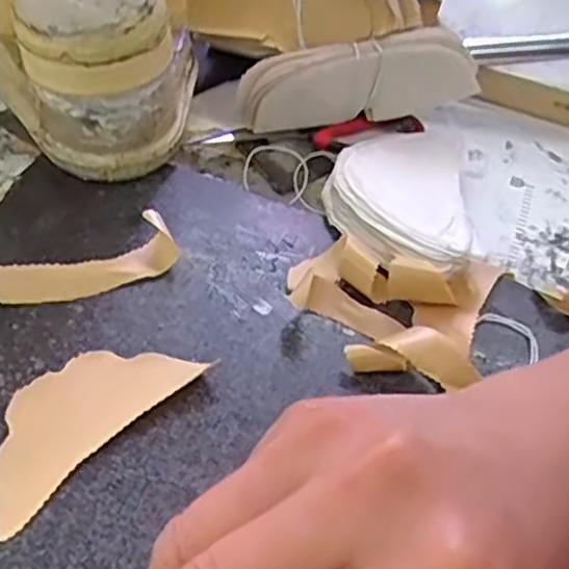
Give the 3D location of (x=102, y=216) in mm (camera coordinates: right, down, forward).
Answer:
(-119, -44, 483)

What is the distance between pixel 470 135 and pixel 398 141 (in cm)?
7.4

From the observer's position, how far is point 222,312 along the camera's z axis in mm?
440

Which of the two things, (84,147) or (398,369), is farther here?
(84,147)

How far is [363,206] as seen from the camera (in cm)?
47.9

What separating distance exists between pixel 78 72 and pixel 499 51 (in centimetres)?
34.9

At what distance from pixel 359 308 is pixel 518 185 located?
207mm

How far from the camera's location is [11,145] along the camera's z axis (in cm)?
54.2

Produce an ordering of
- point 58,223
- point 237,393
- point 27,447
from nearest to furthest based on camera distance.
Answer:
point 27,447 < point 237,393 < point 58,223

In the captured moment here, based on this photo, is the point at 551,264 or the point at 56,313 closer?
the point at 56,313

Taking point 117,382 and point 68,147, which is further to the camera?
point 68,147

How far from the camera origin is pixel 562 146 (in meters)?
0.590

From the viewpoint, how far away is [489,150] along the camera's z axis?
58.4 centimetres

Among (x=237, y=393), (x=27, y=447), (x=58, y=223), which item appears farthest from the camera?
(x=58, y=223)

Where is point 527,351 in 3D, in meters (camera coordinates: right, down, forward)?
(0.150, 0.041, 0.440)

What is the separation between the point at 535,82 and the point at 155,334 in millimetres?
394

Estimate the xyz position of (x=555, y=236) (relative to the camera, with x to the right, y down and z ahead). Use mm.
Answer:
(201, -35, 531)

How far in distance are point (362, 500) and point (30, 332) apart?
1.027 ft

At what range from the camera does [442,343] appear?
1.346 ft

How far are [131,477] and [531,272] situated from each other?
305 mm

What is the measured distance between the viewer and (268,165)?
0.546m

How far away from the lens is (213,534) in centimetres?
16.5

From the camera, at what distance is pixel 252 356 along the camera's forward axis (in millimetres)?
422
